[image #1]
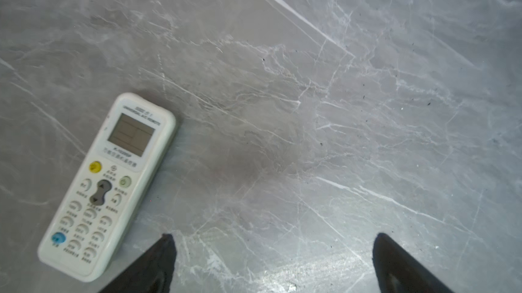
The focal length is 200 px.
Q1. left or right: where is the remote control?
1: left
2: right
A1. 1

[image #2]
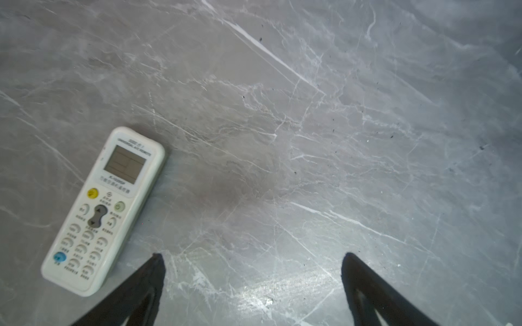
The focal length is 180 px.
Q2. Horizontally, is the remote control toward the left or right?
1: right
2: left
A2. 2

